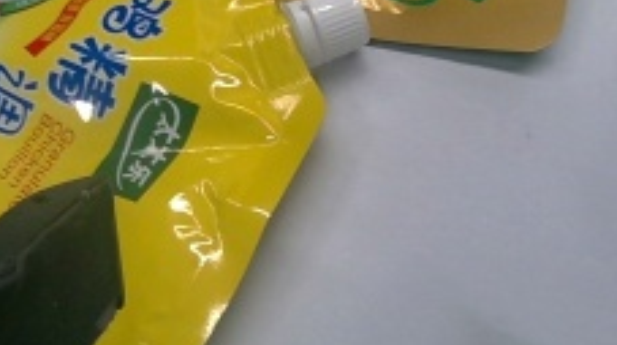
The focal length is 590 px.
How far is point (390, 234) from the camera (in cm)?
15.6
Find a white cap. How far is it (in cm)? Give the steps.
Position in the image: (327, 14)
Endpoints: (298, 36), (363, 9)
Size in the image = √((363 − 298)² + (36 − 9)²) = 70 px
Physical size ≈ 2.1 cm
Distance = focal length × physical size / size in the image = 590 × 2.1 / 70 = 17.7 cm
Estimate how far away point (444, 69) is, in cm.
18.3
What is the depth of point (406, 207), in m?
0.160
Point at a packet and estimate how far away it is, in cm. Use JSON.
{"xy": [31, 61], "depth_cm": 17.2}
